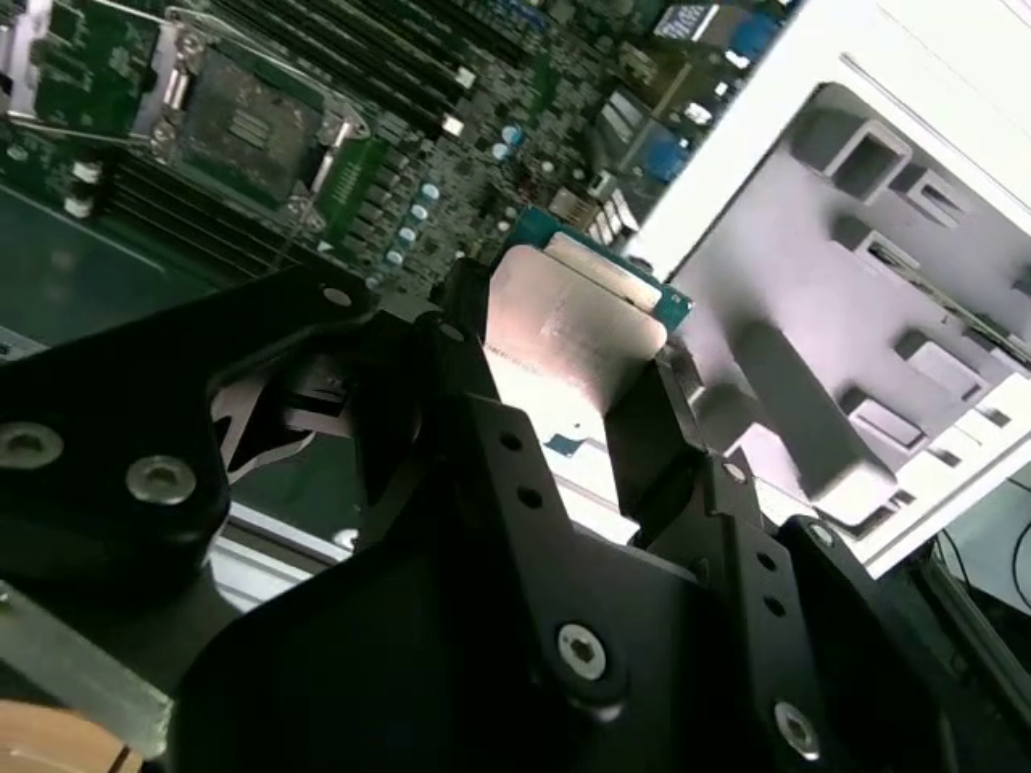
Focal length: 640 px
How wide is the grey fixture block at pixel (849, 148) from the gripper's point of view? Measure in cm. Number only.
=> 5.1
Say the depth of the grey fixture block at pixel (849, 148). Measure in cm. Number only.
=> 29.5
